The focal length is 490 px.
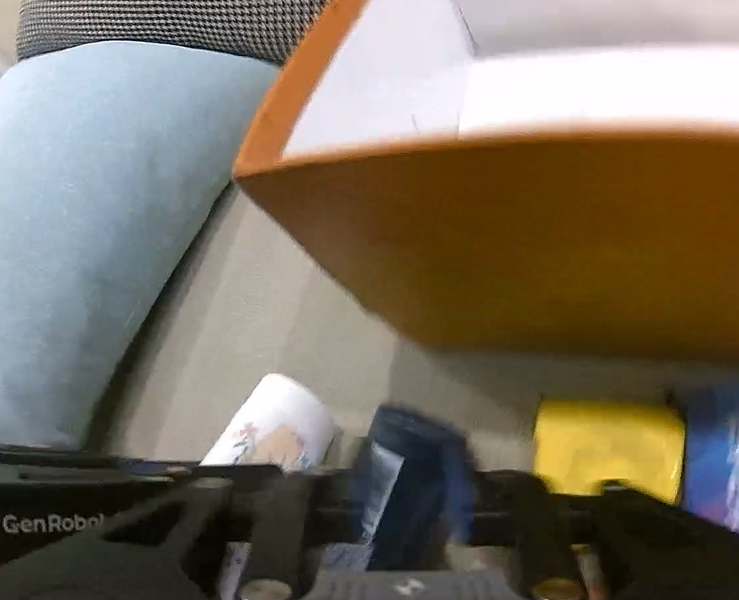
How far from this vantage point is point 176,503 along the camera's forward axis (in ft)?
0.257

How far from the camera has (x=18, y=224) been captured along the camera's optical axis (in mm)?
270

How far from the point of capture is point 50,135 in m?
0.309

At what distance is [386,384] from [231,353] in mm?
85

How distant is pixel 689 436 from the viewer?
0.420 ft

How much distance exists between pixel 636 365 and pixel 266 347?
160mm

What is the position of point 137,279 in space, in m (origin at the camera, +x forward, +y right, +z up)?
(0.303, -0.153, 0.016)

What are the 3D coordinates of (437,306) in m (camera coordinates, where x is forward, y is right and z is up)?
(0.163, 0.022, -0.002)

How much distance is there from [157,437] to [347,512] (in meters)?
0.193

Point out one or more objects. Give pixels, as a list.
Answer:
- dark navy bottle (414, 462)

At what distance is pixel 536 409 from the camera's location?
0.563ft

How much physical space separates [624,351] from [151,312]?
27.8cm

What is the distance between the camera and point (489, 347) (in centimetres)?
18.5

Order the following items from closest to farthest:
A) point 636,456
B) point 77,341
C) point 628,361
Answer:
1. point 636,456
2. point 628,361
3. point 77,341

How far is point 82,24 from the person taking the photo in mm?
300

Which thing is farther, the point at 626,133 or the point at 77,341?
the point at 77,341

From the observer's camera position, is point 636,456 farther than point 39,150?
No

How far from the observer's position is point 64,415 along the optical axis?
0.901 feet
